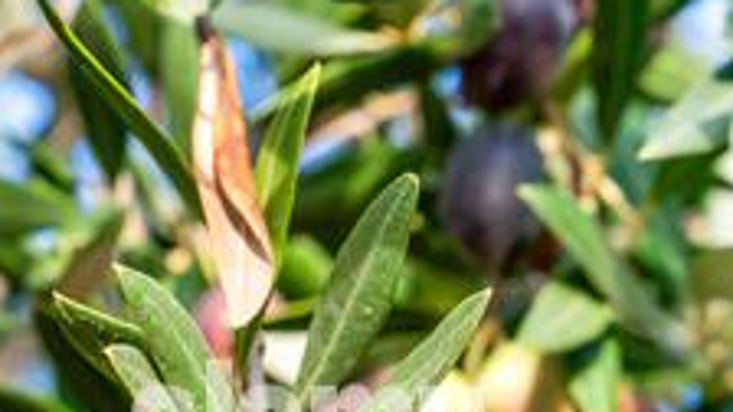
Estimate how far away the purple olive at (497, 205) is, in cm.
53.6
